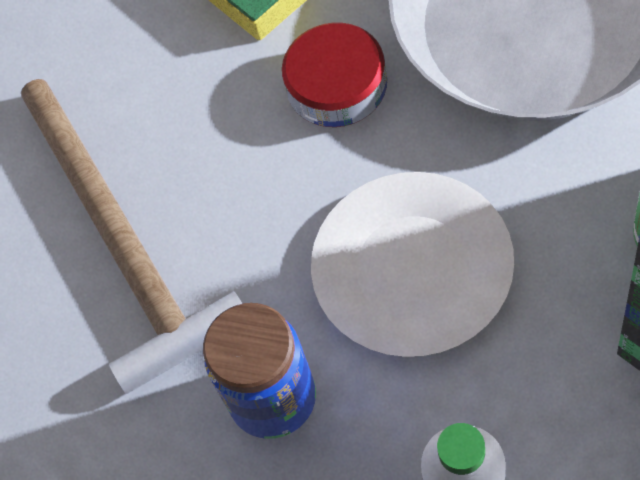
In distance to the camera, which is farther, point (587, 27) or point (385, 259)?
point (587, 27)

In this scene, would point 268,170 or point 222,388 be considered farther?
point 268,170

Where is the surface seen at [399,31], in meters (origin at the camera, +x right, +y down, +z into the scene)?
(0.064, -0.169, 1.106)

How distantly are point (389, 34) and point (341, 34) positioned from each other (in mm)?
55

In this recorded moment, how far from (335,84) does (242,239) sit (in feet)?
0.48

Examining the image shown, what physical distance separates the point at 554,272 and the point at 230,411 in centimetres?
27.0

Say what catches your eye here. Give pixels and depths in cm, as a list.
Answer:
- bottle [463,455]: 85.0 cm
- hammer [124,251]: 107.0 cm

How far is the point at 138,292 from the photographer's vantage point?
1.06 metres

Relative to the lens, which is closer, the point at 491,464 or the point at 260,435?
the point at 491,464

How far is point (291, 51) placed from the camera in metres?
1.12

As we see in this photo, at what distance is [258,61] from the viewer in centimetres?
116.3

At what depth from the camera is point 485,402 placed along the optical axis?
3.301 feet

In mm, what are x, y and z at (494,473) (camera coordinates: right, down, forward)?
(112, 150, 875)

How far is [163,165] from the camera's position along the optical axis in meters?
1.13

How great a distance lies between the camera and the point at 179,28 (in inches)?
46.79

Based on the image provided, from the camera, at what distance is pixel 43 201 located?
1.13 meters

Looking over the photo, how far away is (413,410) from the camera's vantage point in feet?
3.31

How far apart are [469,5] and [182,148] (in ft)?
0.89
